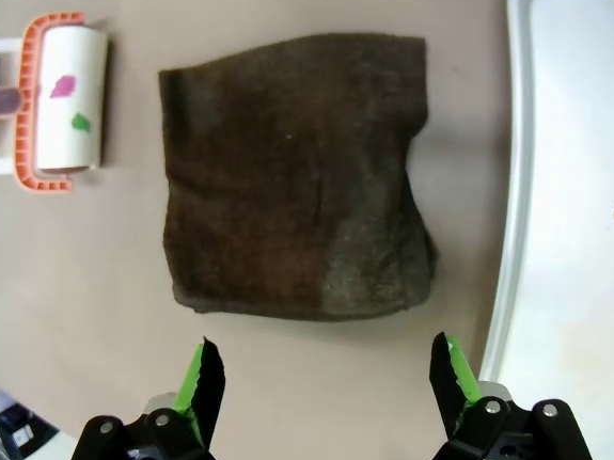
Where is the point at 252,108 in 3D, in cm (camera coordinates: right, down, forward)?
(-3.2, -7.2, 22.1)

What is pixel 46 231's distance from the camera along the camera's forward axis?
317mm

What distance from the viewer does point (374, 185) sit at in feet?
0.65

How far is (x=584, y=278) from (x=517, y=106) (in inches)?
4.19

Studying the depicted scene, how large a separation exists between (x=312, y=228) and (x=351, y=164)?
4.1cm

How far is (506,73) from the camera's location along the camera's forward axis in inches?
7.17

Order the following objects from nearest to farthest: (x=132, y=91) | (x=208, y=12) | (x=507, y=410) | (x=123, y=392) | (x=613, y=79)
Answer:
(x=507, y=410), (x=613, y=79), (x=208, y=12), (x=132, y=91), (x=123, y=392)

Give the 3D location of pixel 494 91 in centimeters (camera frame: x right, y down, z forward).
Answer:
(10.2, -7.6, 18.6)

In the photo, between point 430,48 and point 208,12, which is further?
point 208,12

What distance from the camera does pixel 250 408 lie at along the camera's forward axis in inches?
10.68

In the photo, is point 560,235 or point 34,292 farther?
point 34,292

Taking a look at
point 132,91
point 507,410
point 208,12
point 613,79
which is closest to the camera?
point 507,410

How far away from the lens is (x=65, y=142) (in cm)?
22.9

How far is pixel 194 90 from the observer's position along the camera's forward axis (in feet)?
0.77

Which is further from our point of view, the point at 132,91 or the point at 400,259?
the point at 132,91

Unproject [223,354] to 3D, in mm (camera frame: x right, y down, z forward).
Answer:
(-61, 91, 270)

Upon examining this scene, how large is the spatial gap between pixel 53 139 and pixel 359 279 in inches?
8.75

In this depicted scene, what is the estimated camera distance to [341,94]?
0.20m

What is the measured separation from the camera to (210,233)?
239 millimetres

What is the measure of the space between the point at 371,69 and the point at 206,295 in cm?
17.0

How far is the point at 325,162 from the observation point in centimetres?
20.7

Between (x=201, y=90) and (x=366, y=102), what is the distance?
0.356 ft

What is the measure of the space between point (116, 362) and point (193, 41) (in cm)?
27.7
